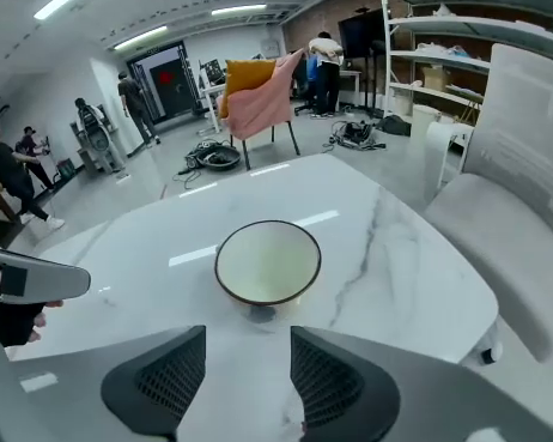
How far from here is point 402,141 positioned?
183.6 cm

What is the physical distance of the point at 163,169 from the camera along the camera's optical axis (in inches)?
76.02

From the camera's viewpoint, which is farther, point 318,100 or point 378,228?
point 318,100

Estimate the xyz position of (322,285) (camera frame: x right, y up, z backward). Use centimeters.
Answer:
(5.7, -7.6, -21.0)

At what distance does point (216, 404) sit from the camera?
11.5 centimetres

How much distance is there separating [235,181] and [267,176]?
0.078m

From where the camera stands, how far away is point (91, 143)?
7.922 ft

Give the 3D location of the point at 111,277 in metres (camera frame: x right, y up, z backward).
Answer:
(-0.289, -0.096, -0.233)

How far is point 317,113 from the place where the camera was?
2.865m

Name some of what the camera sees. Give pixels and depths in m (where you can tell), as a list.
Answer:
- pink-draped chair (257, 92): 1.197 m
- mug (268, 264)

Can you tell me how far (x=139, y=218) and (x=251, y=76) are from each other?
4.181ft

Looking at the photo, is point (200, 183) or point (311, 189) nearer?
point (311, 189)

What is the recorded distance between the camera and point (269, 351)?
156 millimetres

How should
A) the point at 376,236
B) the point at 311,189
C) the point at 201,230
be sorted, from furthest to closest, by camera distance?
the point at 311,189 → the point at 201,230 → the point at 376,236

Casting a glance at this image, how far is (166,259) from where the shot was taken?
25.9 cm

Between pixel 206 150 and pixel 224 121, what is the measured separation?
35.4 centimetres

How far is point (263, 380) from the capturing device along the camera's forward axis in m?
0.135

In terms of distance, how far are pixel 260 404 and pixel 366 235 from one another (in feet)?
0.825
